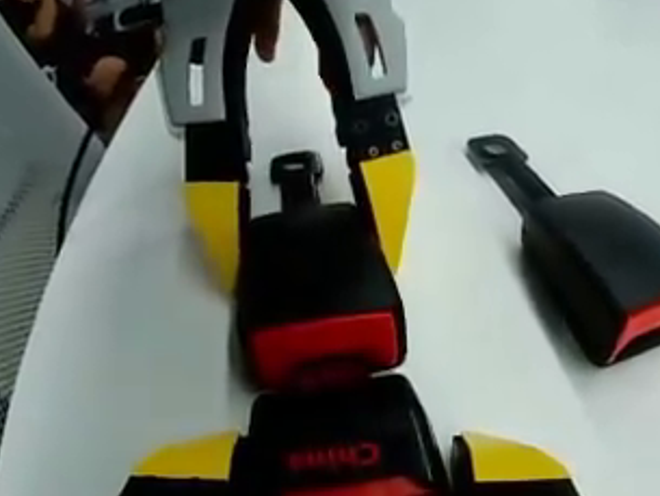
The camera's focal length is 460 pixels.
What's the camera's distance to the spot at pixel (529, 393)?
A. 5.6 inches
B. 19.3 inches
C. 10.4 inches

A.

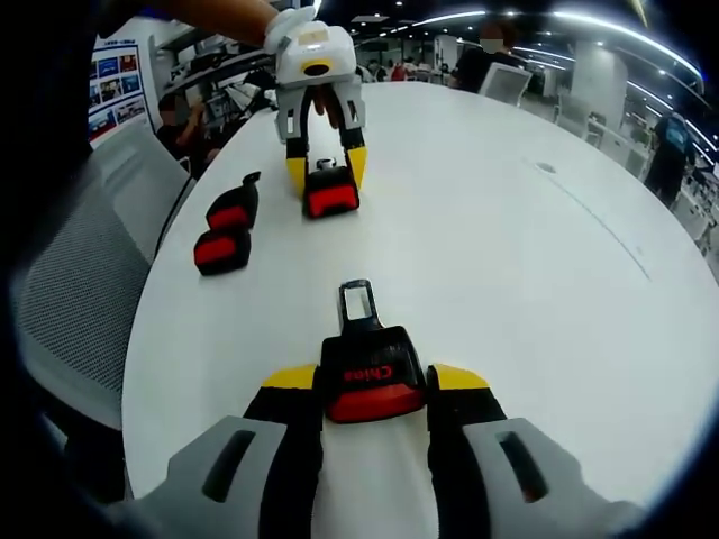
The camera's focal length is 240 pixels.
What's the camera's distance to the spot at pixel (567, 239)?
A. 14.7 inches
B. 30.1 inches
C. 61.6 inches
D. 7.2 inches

D.

